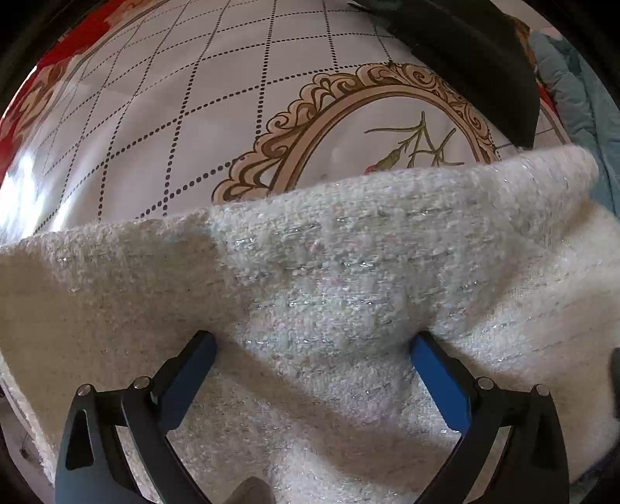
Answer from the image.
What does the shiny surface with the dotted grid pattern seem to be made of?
It seems to be made of glossy plastic or vinyl.

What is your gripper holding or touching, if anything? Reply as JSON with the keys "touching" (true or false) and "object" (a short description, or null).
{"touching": true, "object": "whitish textured fabric"}

Is the ornate oval medallion at (388, 113) nearer the camera than the white tweed garment at (329, 295), or is it the reverse? Reply in plain English.
The closer one is the white tweed garment.

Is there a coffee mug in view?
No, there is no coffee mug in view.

